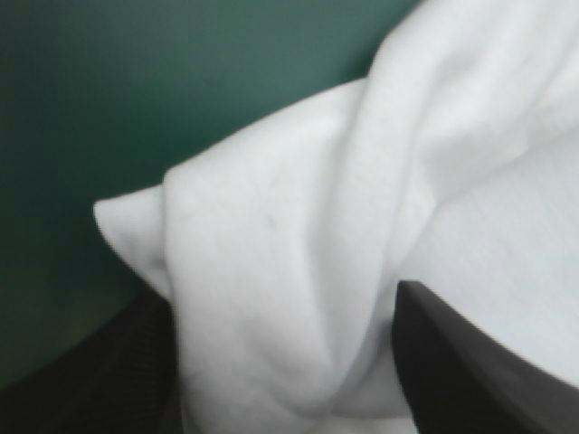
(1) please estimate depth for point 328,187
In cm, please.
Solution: 11.2
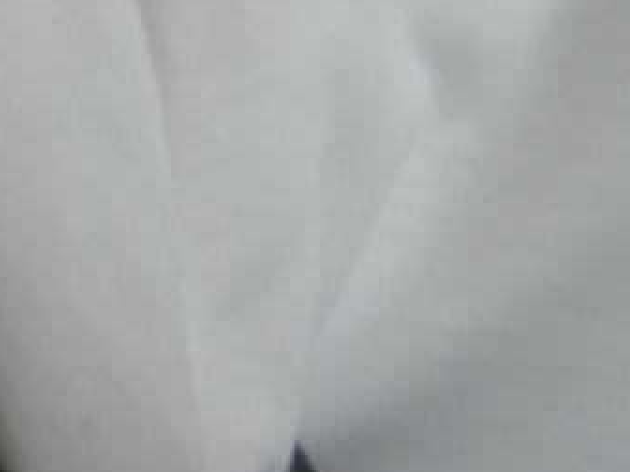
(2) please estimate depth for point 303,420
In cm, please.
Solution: 12.2
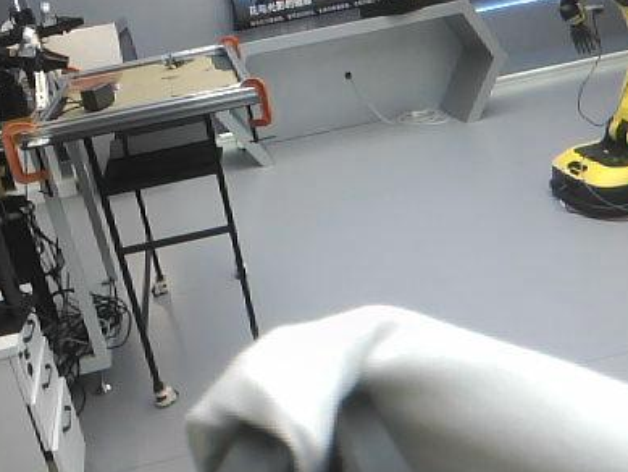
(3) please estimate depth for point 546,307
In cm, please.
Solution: 273.4
